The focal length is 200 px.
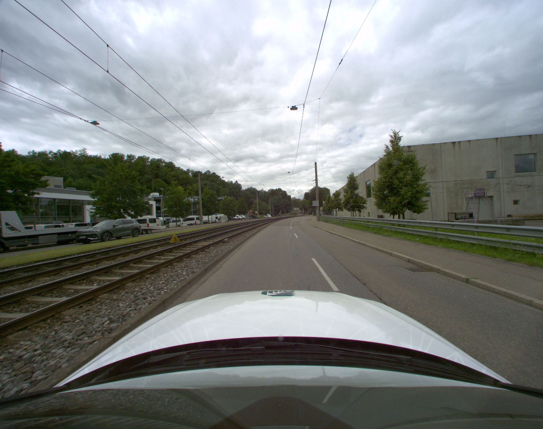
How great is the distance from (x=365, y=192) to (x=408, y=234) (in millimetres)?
21224

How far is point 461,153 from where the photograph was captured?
18942 mm

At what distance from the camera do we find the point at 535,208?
59.2 ft

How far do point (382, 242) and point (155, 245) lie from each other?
11.5 m

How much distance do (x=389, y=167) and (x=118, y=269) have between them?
54.8 ft

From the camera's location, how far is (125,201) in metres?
24.4

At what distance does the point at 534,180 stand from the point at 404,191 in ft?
50.3

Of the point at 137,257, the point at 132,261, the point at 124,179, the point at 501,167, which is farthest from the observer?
the point at 124,179

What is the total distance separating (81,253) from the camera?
9.05 metres

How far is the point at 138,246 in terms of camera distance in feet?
37.6

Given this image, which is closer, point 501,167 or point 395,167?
point 395,167

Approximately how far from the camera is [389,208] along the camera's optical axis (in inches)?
572

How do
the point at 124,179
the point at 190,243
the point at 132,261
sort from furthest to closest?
the point at 124,179 → the point at 190,243 → the point at 132,261

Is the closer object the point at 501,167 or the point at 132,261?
the point at 132,261

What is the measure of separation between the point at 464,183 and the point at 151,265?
25236mm

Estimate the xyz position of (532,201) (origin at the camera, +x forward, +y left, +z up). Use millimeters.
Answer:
(18087, -22856, 1054)

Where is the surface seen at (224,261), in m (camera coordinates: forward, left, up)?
(6.53, 1.64, -1.54)

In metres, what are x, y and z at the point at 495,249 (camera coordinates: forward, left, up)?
(6.40, -6.95, -1.12)

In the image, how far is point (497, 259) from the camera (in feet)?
18.6

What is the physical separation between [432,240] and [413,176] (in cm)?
732

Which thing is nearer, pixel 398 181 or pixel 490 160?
pixel 398 181

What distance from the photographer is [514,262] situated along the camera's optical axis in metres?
5.27

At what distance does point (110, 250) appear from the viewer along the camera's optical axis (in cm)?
977
